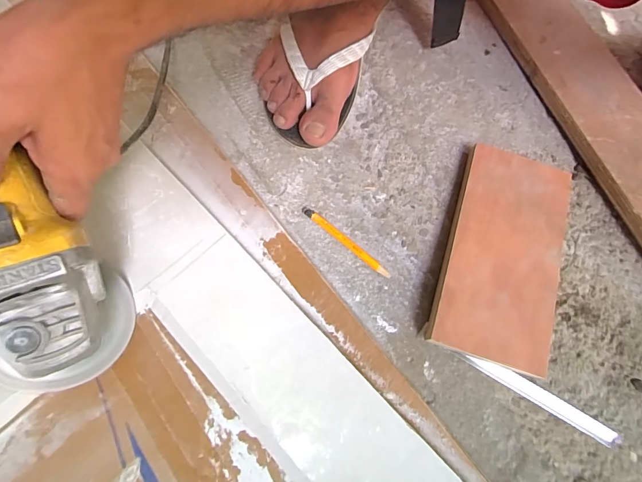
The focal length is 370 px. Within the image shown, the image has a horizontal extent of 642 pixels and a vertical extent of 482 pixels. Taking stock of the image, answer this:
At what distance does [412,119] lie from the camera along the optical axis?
15.44 inches

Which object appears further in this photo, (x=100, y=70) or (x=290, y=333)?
(x=290, y=333)

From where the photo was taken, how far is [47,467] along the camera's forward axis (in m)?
0.298

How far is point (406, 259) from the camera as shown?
35.6cm

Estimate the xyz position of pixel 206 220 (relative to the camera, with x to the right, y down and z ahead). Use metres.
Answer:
(-0.103, -0.018, 0.345)

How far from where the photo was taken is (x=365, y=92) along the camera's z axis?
1.349ft

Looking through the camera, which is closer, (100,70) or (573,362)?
(100,70)

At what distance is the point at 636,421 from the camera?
0.990 ft

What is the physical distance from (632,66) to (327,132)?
373 millimetres

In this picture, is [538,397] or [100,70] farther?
[538,397]

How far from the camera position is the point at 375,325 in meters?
0.335

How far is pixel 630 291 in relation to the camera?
0.335 meters

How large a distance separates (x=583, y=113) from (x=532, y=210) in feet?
0.412

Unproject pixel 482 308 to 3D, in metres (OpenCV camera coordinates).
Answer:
(0.139, 0.057, 0.311)

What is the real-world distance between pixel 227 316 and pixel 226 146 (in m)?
0.183

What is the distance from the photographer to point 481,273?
1.050 feet

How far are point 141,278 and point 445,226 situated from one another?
0.280 meters

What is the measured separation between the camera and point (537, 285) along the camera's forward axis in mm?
317

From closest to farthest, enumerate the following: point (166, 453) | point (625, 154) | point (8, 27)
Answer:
point (8, 27)
point (166, 453)
point (625, 154)

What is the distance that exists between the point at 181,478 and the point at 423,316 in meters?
0.232

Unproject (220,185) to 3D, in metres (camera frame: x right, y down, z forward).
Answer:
(-0.097, -0.054, 0.371)

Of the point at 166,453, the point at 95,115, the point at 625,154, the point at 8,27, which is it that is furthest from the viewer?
the point at 625,154

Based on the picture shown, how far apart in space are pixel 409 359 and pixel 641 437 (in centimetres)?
20.4
